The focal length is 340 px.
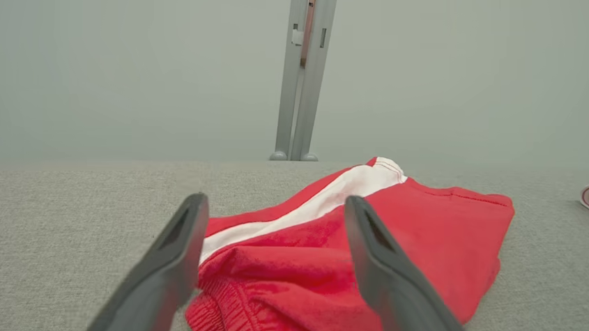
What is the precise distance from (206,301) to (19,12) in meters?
0.640

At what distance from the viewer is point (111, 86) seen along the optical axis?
0.631 m

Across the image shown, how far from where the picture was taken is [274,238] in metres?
0.207

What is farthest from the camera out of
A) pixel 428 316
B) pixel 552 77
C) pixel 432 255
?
pixel 552 77

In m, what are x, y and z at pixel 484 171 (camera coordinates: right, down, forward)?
(0.271, 0.009, 0.507)

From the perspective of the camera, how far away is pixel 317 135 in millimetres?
773

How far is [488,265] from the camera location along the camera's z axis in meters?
0.244

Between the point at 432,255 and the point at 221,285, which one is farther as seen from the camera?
the point at 432,255

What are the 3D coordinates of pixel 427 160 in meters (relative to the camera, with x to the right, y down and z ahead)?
(0.326, -0.011, 0.868)

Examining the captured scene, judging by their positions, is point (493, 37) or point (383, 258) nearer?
point (383, 258)

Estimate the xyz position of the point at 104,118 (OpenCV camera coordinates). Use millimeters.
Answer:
(-379, -96, 654)

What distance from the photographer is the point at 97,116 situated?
0.650 metres

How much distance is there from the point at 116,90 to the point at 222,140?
0.755 ft

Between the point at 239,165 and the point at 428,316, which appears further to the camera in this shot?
the point at 239,165

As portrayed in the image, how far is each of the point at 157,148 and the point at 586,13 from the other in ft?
3.164

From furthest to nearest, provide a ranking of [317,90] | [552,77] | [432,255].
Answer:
1. [552,77]
2. [317,90]
3. [432,255]

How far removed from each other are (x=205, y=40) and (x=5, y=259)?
51.0cm

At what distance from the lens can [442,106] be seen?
80.7cm

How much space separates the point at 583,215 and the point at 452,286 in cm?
31.4

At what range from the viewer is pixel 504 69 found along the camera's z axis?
79.4 cm

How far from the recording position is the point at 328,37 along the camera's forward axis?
67.9 centimetres

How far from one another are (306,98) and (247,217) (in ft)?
1.735

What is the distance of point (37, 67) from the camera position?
1.919 feet
